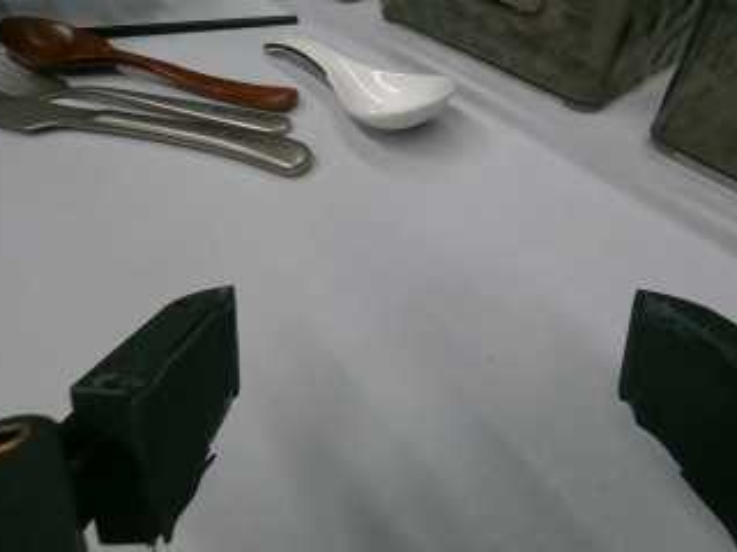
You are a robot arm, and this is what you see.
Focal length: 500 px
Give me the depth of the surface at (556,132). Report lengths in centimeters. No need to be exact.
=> About 21 cm.
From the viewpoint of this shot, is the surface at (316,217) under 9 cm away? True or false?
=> False.
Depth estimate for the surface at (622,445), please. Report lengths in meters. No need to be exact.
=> About 0.12 m.
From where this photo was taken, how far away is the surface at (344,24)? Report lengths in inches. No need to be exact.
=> About 12 in.
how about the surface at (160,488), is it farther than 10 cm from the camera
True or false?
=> False.
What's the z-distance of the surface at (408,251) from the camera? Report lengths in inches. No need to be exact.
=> About 7 in.
